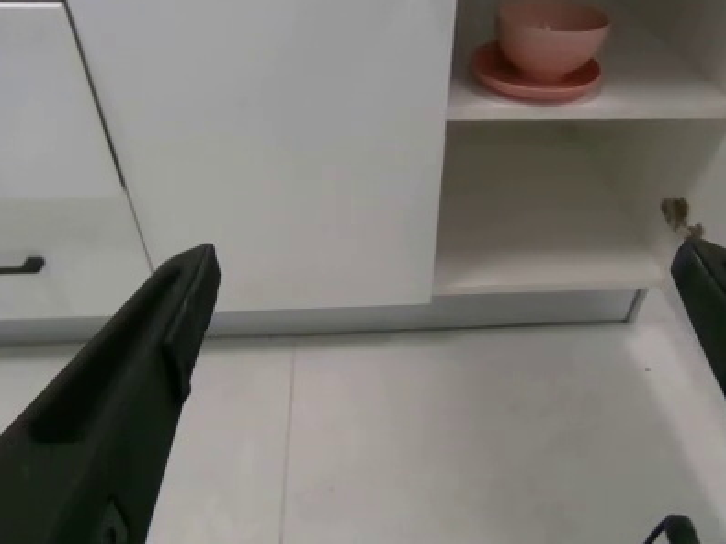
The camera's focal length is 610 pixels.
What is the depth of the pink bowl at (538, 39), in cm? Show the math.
Actual size ~ 12.7 cm
Edge pixels: (499, 39), (603, 39)
Apparent size = 603 - 499 = 104 px
Depth = focal length * actual size / apparent size = 610 * 12.7 / 104 = 74.5 cm
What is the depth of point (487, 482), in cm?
81.4
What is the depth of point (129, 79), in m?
0.648
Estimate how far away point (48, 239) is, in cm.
77.7
